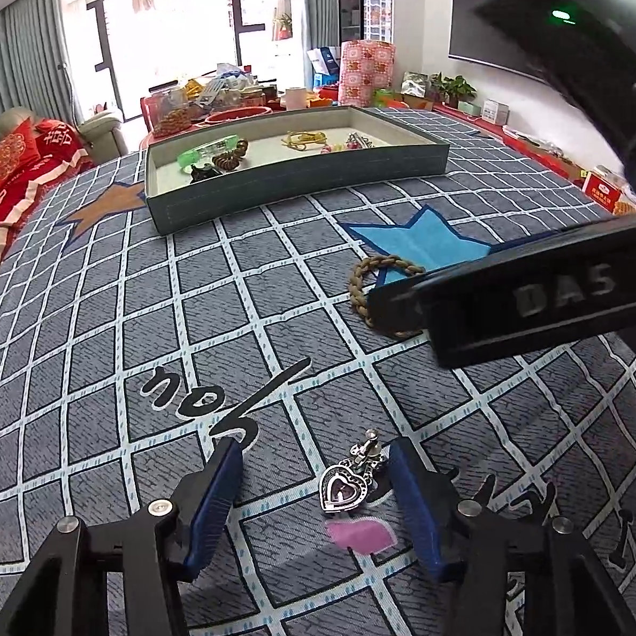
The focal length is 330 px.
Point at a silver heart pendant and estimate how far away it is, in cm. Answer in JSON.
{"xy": [342, 489], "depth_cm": 11.5}
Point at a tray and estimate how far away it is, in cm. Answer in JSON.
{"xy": [274, 173], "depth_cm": 22.6}
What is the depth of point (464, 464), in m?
0.120
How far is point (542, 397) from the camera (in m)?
0.136
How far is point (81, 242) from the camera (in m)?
0.242
